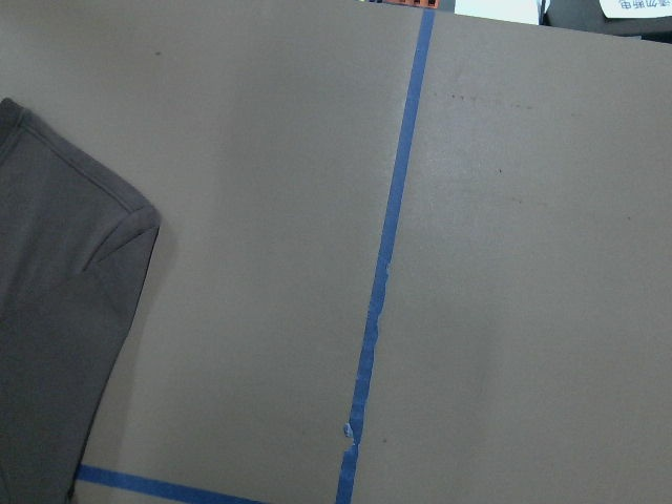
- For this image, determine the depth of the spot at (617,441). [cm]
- 32.5 centimeters
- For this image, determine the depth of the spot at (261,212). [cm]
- 37.1 centimeters
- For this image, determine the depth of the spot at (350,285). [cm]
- 35.5 centimeters
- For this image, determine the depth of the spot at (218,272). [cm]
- 36.0 centimeters
